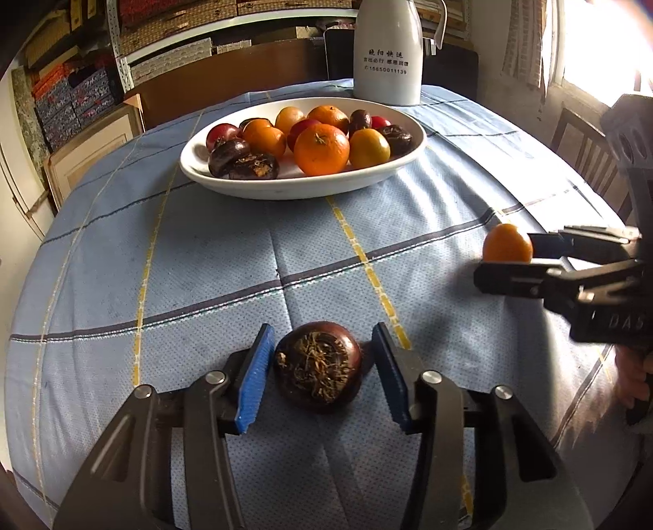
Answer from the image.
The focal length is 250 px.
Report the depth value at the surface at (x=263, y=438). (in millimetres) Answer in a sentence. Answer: It's 96 mm away.
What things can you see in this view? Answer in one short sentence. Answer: I can see a white bowl of fruit, a white canister with writing, a round brown object with a dried top, a second gripper with an orange fruit, a hand, chairs and baskets on shelves.
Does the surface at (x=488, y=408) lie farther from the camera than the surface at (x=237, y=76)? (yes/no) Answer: No.
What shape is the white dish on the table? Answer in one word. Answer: Oval
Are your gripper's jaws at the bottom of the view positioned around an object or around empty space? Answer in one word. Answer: Object
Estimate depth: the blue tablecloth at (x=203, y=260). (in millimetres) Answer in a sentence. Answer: I'd estimate 166 mm.
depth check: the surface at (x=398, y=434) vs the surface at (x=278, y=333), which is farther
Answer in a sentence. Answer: I think the surface at (x=278, y=333).
